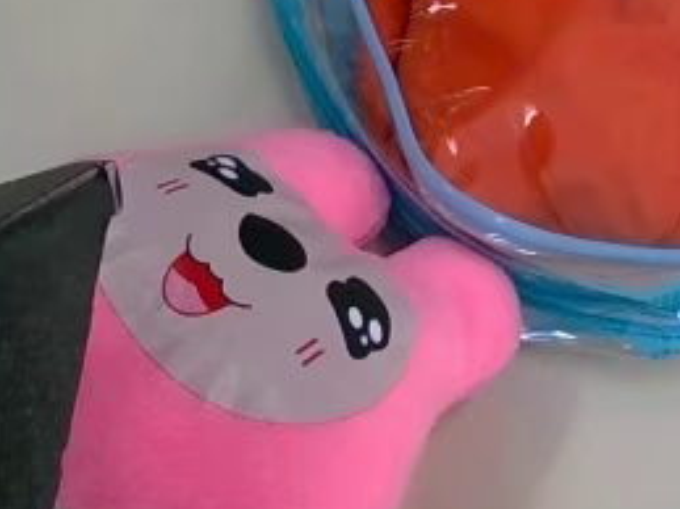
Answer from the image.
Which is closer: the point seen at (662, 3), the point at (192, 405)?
the point at (192, 405)

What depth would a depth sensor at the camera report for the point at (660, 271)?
23.5 cm

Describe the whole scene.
A pink plush animal with a grey face, black nose and open smiling mouth lies tilted on a pale surface. At the top right is a clear plastic bag or case with blue edging and orange-red contents. A dark gripper part comes in from the left, overlapping the plush.

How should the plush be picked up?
Grip its soft body gently but firmly, since it will squash, and lift it clear of the plastic bag beside it.

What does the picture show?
A pink plush toy with a smiling face lies on a pale surface beside a clear, blue-edged bag with something orange-red inside.

